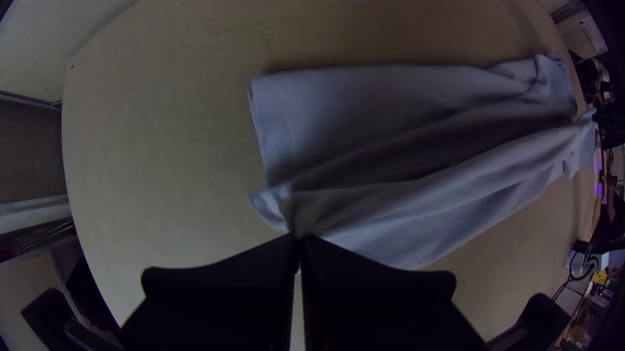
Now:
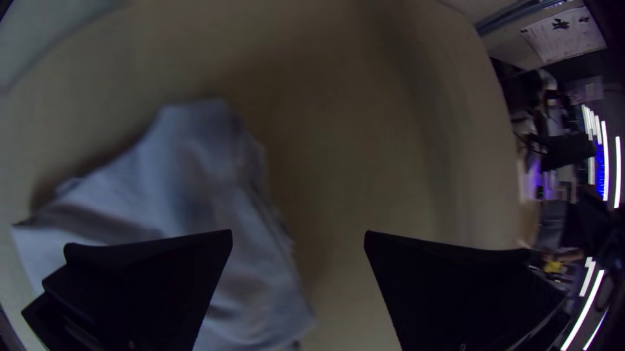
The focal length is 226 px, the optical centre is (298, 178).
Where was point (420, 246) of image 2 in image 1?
on the gripper
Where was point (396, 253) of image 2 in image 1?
on the gripper
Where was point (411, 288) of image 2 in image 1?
on the gripper
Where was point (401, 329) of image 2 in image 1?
on the gripper
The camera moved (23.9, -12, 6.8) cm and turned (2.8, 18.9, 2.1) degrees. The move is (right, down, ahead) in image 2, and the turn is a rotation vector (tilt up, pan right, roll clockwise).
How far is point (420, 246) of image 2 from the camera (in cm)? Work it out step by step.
Same point in image 1: it moves with the camera, so can't triangulate
Depth ≈ 6.5 cm
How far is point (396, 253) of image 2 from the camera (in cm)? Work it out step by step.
Same point in image 1: it moves with the camera, so can't triangulate
Depth ≈ 7.7 cm
